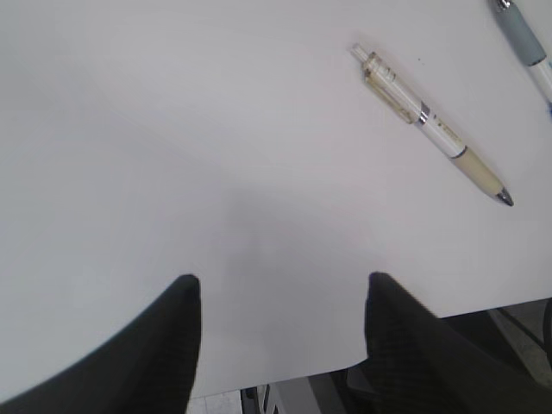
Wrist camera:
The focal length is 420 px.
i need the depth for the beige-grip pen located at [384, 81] Approx. 0.257 m.
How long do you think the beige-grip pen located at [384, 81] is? Approx. 0.147 m.
